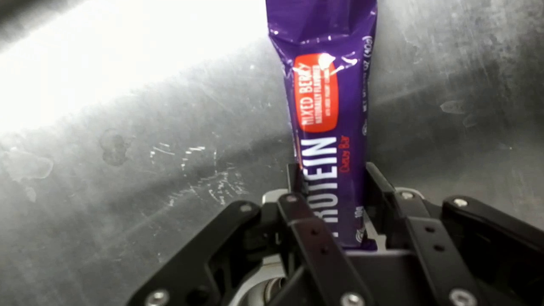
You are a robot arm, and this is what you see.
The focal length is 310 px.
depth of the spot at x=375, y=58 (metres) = 0.159
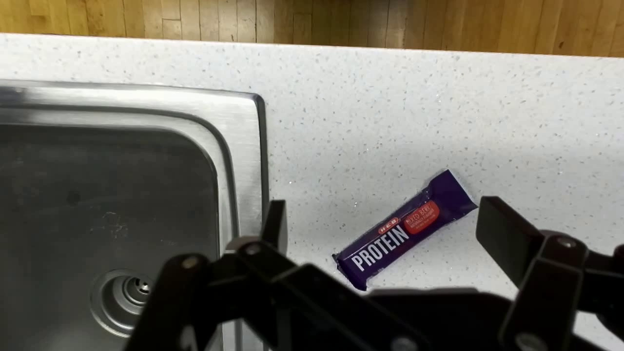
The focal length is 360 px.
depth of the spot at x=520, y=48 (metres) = 1.102
